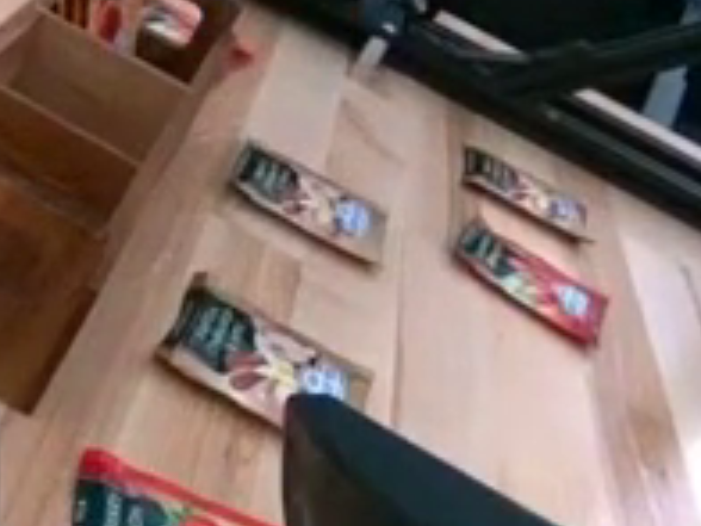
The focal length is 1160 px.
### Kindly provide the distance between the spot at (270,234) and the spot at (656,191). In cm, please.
37.4 cm

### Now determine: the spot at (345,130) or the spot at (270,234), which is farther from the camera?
The spot at (345,130)

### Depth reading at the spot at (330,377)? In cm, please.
42.3 cm

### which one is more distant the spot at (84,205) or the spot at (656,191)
The spot at (656,191)

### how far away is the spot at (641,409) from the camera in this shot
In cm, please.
54.6 cm

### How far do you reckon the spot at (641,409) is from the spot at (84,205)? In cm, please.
27.8 cm

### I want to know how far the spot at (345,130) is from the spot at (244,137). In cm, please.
8.7 cm

